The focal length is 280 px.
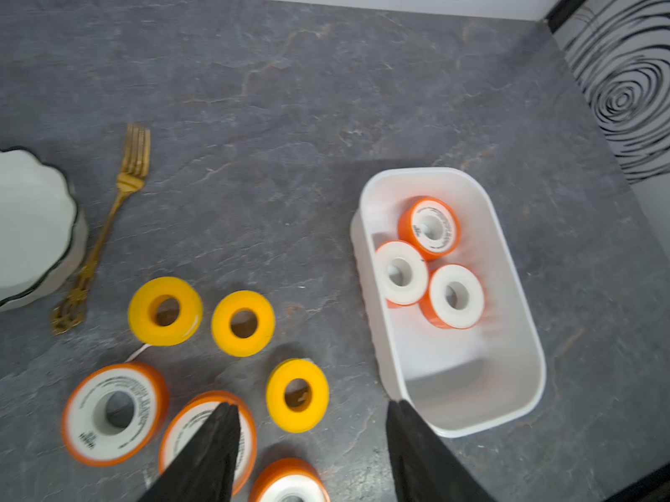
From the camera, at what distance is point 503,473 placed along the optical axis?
323 mm

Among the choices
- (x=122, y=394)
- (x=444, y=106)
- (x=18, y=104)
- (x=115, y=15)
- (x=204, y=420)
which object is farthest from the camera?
(x=444, y=106)

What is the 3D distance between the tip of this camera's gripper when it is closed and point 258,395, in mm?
205

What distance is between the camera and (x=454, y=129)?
454 mm

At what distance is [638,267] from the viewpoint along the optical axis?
484 millimetres

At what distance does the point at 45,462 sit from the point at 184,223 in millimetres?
220

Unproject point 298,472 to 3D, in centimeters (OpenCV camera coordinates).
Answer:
(-3.3, 18.0, 24.1)

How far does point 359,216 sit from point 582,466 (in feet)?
1.258

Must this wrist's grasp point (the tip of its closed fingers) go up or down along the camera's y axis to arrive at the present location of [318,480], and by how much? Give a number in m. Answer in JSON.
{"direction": "down", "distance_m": 0.138}

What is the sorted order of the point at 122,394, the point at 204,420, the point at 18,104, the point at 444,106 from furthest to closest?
the point at 444,106 > the point at 18,104 > the point at 122,394 > the point at 204,420

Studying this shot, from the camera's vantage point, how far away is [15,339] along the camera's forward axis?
0.222 m

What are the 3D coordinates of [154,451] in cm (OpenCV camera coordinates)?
(-16.0, 16.5, 23.3)

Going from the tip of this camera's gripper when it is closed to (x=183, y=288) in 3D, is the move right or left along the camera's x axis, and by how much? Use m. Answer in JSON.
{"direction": "left", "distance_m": 0.135}

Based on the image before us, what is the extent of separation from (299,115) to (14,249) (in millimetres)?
329

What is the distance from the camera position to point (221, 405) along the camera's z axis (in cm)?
8.4

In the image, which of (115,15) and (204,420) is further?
(115,15)

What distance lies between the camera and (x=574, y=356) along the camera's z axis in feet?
1.301

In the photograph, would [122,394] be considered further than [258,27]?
No

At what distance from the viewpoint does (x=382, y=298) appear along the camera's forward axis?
0.871ft

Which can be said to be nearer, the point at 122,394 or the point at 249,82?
the point at 122,394

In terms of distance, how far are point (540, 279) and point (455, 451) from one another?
0.822 feet

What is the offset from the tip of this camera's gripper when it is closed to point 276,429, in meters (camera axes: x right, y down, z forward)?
(-0.050, 0.110, 0.173)

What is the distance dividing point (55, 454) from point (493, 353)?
43.7 cm

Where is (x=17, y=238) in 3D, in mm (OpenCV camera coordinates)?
(-293, -11, 234)

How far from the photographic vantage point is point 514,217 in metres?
0.438

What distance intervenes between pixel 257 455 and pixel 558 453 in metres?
0.348

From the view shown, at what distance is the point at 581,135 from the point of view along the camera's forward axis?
0.541 m
